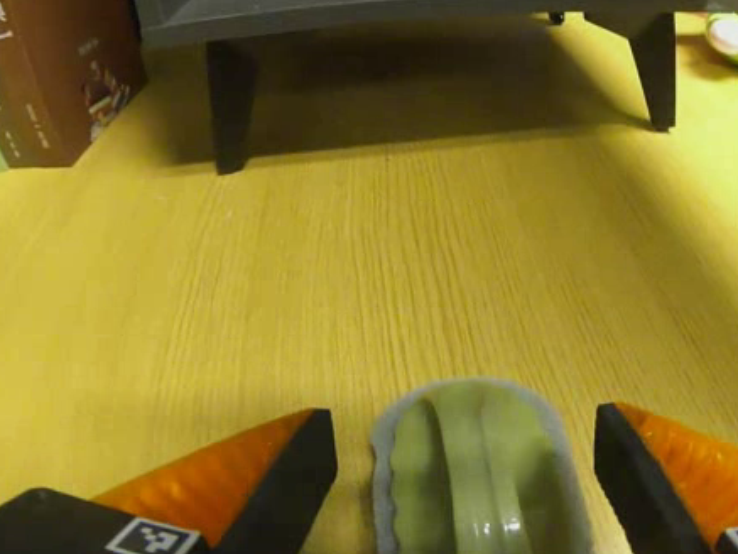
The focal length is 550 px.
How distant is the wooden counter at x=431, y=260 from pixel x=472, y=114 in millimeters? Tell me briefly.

About 170 millimetres.

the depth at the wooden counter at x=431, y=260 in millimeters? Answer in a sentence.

I'd say 294 millimetres.

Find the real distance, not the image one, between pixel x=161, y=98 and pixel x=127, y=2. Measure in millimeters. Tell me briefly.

120 millimetres

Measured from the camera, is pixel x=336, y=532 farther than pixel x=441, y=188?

Nope

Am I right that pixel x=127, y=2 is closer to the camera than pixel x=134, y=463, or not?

Nope

